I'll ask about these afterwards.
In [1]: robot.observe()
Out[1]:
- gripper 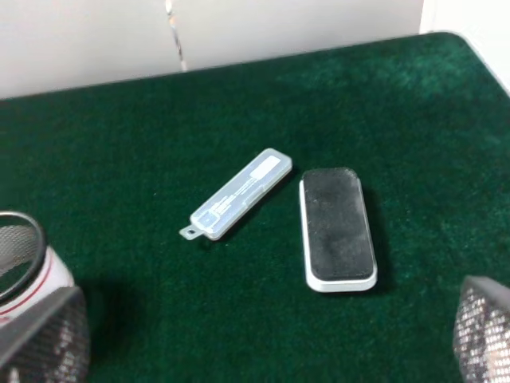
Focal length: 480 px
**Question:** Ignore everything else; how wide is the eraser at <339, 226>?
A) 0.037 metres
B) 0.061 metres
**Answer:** B)

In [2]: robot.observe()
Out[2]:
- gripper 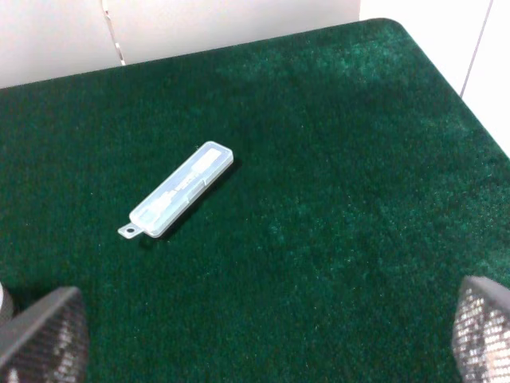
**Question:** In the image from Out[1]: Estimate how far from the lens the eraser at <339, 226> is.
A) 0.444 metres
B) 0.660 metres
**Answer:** A)

